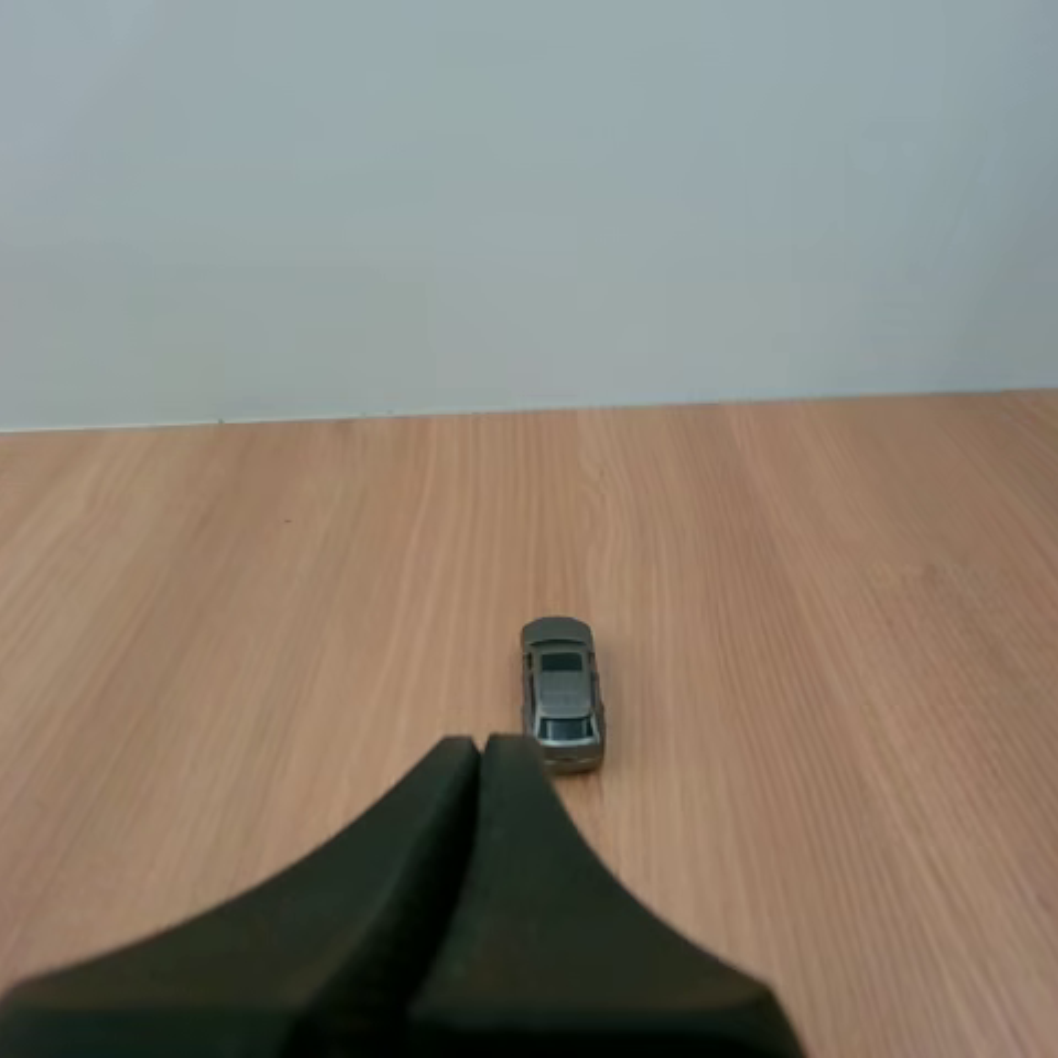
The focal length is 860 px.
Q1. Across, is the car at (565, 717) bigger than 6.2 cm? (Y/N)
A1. N

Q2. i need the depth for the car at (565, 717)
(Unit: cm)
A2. 26.7

